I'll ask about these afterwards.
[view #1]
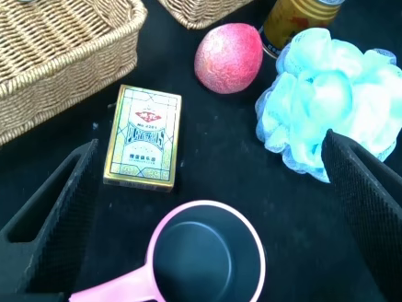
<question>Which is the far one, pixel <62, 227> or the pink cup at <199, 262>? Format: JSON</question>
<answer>{"result": "pink cup at <199, 262>"}</answer>
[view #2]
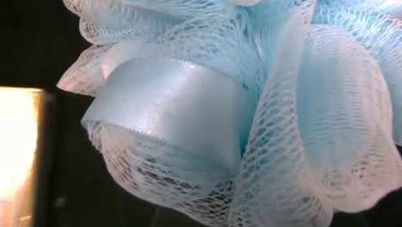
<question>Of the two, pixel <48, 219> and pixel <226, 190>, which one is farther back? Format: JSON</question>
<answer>{"result": "pixel <48, 219>"}</answer>
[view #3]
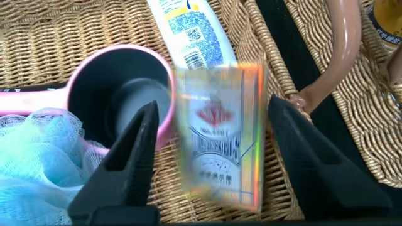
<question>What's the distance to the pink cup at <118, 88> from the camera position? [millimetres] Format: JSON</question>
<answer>{"result_mm": 202}</answer>
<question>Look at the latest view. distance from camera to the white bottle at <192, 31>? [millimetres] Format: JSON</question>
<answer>{"result_mm": 195}</answer>
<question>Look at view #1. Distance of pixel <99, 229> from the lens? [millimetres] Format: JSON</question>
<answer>{"result_mm": 244}</answer>
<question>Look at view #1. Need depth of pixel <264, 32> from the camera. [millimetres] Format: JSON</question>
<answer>{"result_mm": 386}</answer>
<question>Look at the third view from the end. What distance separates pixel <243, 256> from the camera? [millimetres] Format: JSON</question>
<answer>{"result_mm": 245}</answer>
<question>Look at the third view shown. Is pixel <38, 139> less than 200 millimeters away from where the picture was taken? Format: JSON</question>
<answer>{"result": true}</answer>
